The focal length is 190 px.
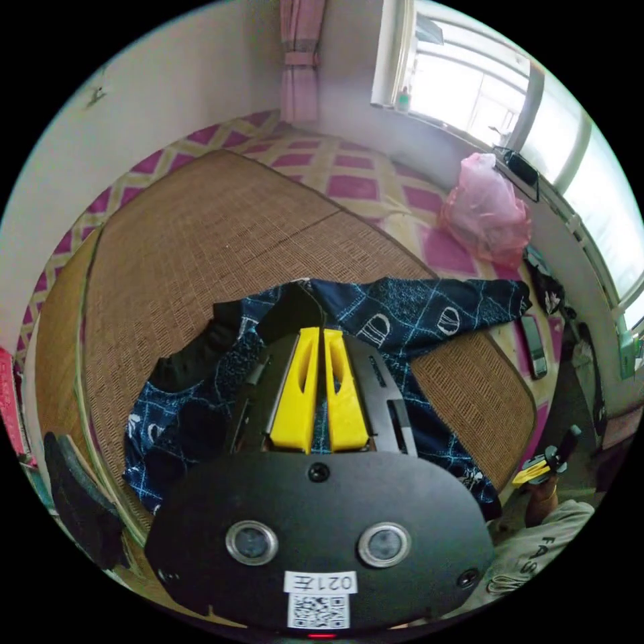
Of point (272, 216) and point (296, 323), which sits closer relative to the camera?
point (296, 323)

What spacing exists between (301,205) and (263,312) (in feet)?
1.293

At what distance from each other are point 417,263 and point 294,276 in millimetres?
310

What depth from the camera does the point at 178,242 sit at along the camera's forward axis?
0.448 meters

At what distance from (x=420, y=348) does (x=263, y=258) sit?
0.399 meters

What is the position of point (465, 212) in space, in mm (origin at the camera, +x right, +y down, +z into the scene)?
(471, -385, 457)

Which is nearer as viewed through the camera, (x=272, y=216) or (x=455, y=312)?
(x=455, y=312)

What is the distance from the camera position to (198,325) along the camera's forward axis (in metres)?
0.346

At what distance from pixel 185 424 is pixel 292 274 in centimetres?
37.2

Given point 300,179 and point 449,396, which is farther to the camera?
point 300,179

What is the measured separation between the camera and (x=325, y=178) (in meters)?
0.616

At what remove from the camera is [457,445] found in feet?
0.835

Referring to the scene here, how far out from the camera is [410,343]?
32.7cm

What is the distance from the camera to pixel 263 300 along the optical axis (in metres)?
0.354

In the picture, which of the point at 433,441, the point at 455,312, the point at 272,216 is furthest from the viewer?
the point at 272,216

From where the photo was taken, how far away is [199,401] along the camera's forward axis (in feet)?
0.896

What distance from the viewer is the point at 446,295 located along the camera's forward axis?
379 millimetres

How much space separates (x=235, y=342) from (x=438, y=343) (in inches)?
15.31

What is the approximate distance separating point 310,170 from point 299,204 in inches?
12.61

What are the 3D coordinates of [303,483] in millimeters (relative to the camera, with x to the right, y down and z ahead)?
(-6, 46, 44)

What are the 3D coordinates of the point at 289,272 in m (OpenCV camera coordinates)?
(-0.079, -0.123, 0.406)

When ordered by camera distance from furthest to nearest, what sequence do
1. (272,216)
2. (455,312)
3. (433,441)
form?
(272,216) > (455,312) > (433,441)

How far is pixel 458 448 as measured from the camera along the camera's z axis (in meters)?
0.253
